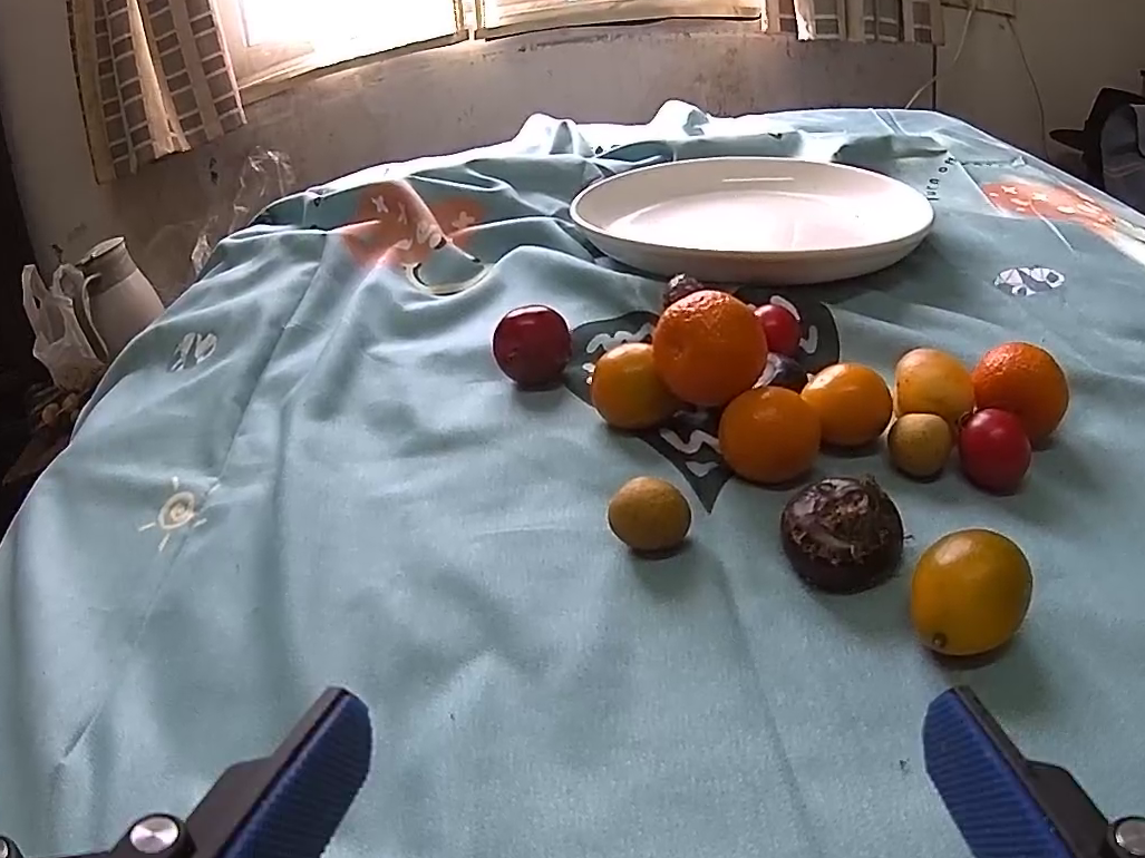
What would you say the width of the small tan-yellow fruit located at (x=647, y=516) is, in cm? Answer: roughly 2.9 centimeters
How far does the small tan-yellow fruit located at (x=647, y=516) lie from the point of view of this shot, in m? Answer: 0.235 meters, roughly.
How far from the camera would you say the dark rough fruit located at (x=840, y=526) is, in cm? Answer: The depth is 21.8 centimeters.
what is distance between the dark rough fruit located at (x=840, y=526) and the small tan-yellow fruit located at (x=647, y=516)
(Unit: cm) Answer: 6.5 centimeters
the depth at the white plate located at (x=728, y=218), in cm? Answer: I'd estimate 49.0 centimeters.
